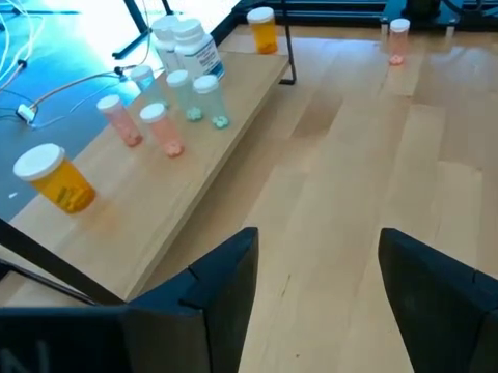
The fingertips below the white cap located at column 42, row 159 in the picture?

yes

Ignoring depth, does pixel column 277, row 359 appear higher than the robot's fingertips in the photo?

no

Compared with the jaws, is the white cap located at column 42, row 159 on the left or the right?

left

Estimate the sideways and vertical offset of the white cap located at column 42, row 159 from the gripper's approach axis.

left 25.2 centimetres, then down 2.7 centimetres

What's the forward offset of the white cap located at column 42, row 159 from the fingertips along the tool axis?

21.9 centimetres

